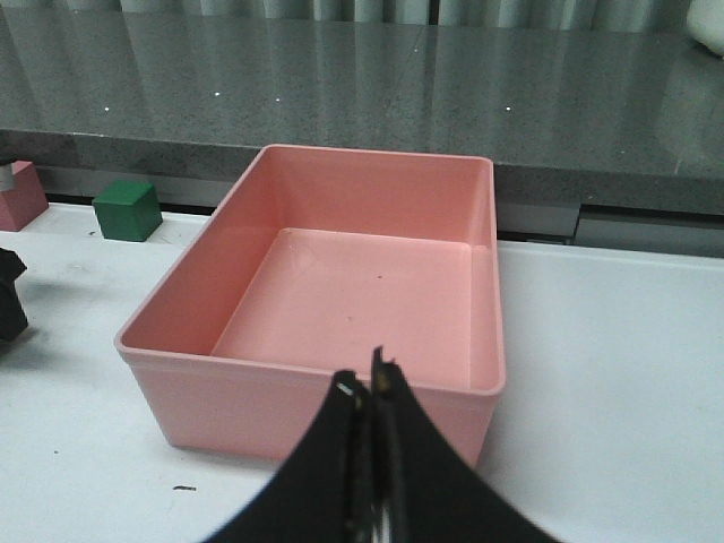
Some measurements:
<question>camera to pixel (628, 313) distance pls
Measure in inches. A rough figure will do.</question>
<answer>The camera is 21 in from pixel (628, 313).</answer>
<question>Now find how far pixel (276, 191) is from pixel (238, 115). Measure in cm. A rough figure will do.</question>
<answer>Looks like 14 cm.</answer>
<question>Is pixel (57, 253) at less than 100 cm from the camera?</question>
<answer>Yes</answer>
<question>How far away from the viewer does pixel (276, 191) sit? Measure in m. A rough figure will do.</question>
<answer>Looks like 0.61 m.</answer>
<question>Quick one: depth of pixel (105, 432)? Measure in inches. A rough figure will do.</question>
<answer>Roughly 16 in from the viewpoint.</answer>
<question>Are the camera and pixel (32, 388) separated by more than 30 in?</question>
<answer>No</answer>
